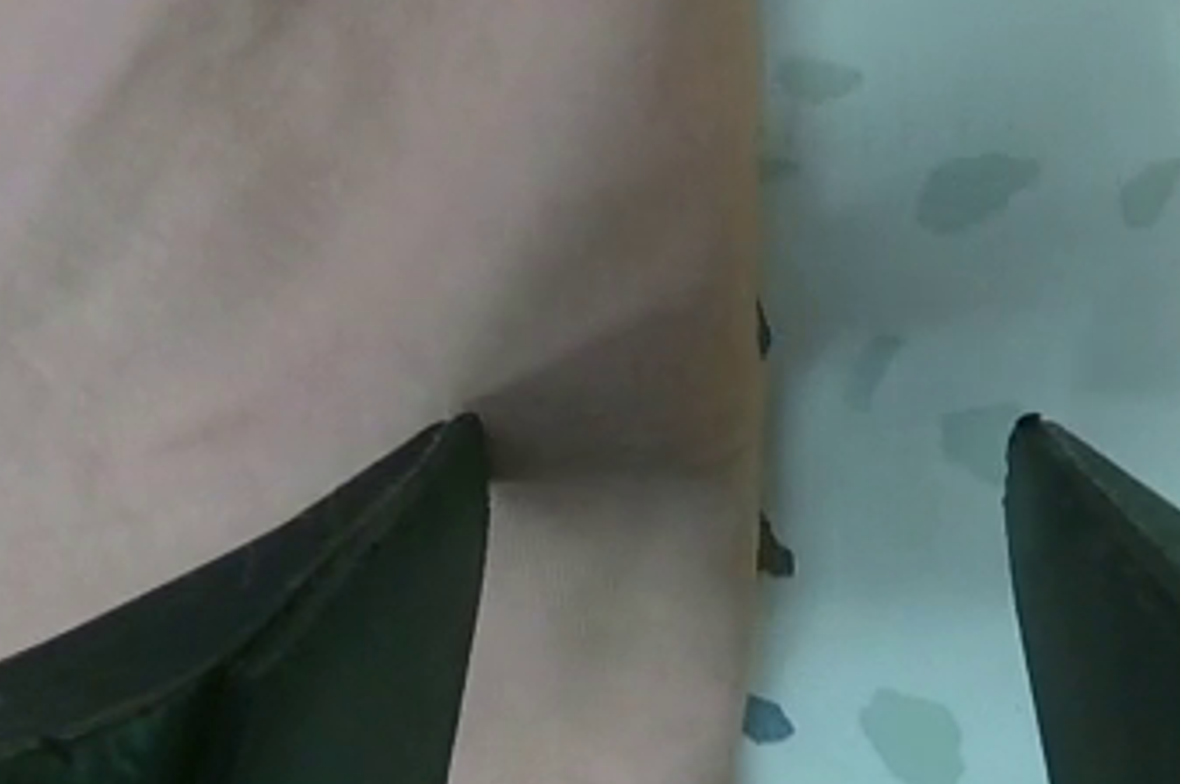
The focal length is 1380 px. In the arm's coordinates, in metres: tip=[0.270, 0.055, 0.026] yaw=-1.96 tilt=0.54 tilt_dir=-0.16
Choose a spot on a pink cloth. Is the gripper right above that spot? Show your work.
Pink cloth: at (257, 103)
Where the gripper would land: (763, 396)
Offset right in the image: about -0.058 m
Offset up in the image: about 0.034 m
Image right, in the arm's axes = (cos(yaw), sin(yaw)) = (cos(-1.96), sin(-1.96)) = (-0.379, -0.925)
Image up, in the arm's axes = (-sin(yaw), cos(yaw)) = (0.925, -0.379)
Move = offset right * image right + offset up * image up = -0.058 * (-0.379, -0.925) + 0.034 * (0.925, -0.379) = (0.053, 0.041) m
New position = tip + move = (0.270, 0.055) + (0.053, 0.041) = (0.323, 0.096) m
Length of the move = sqrt(0.053^2 + 0.041^2) = 0.067 m
Lined up (within 0.02 m)? 0.067 >= 0.02, so no
